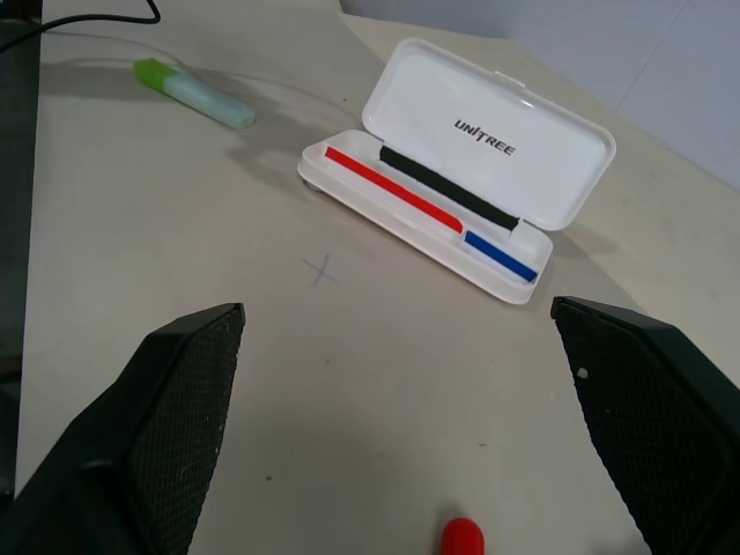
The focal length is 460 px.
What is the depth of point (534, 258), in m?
0.325
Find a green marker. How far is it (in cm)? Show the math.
Pixel: (155, 74)
Opposite edges: (135, 64), (252, 122)
Apparent span = √((252 − 135)² + (122 − 64)²) = 131 px
Physical span ≈ 11.5 cm
Distance = focal length × physical span / apparent span = 460 × 11.5 / 131 = 40.4 cm
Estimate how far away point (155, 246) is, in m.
0.276
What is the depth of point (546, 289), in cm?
32.9
